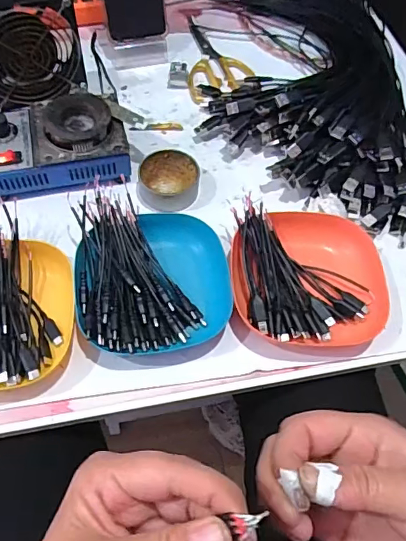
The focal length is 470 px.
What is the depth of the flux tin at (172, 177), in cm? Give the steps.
Edge pixels: (138, 179), (199, 179)
Real size: about 6.6 cm
Size in pixels = 199 - 138 = 61 px
Distance = focal length * real size / size in pixels = 470 * 6.6 / 61 = 50.9 cm
